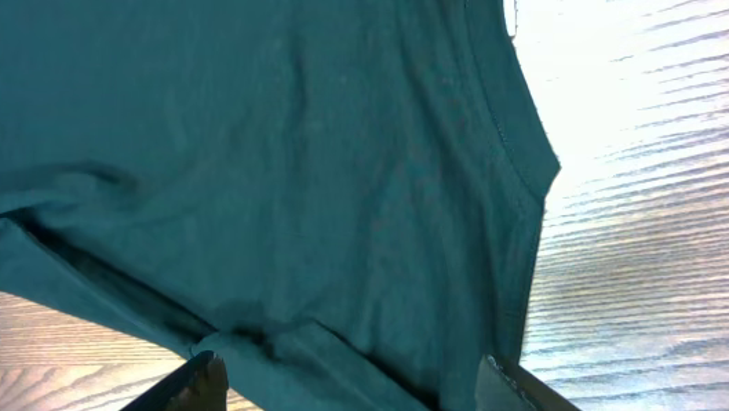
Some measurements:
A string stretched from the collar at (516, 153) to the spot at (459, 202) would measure 0.038 m.
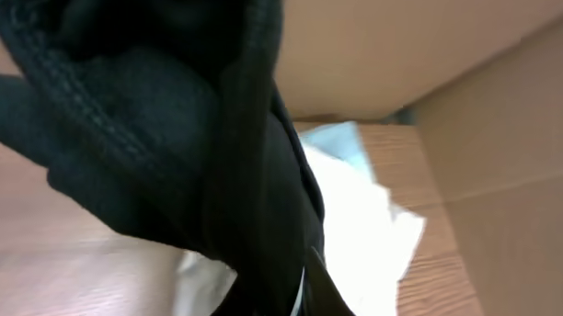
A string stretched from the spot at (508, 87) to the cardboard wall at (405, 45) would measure 0.212 m.
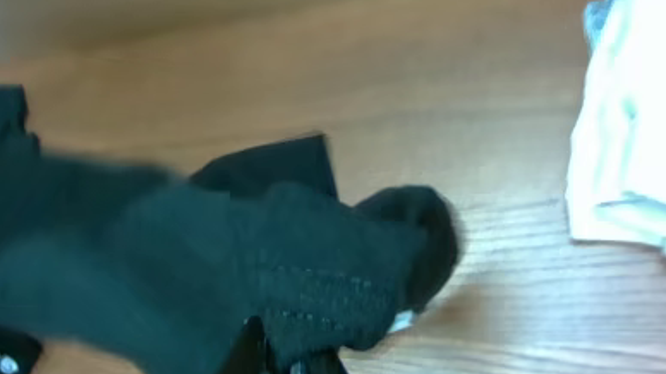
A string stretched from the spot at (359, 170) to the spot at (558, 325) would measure 0.222 m.
